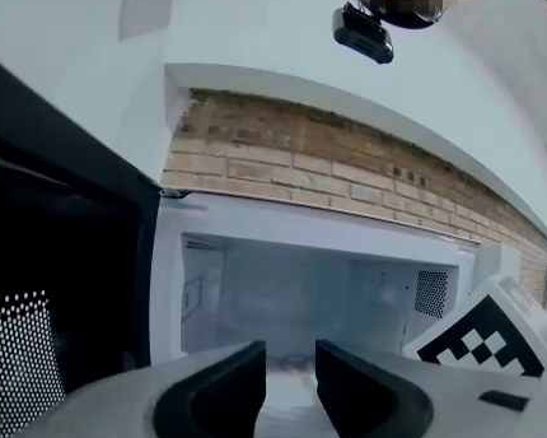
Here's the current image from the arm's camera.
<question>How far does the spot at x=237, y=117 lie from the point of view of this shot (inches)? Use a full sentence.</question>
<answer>The spot at x=237, y=117 sits 22.0in from the camera.</answer>
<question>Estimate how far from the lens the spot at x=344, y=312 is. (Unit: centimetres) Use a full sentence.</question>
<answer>Measured from the camera, the spot at x=344, y=312 is 38.5cm away.</answer>
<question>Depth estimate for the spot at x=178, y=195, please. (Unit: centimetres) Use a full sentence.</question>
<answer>The range from the camera to the spot at x=178, y=195 is 13.0cm.</answer>
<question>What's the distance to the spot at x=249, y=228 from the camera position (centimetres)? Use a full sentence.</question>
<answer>The spot at x=249, y=228 is at a depth of 13.4cm.</answer>
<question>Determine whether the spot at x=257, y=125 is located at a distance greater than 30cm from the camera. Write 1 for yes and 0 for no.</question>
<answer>1</answer>
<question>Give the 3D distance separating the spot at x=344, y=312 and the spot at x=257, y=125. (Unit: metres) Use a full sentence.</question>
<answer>The distance separating the spot at x=344, y=312 and the spot at x=257, y=125 is roughly 0.565m.</answer>
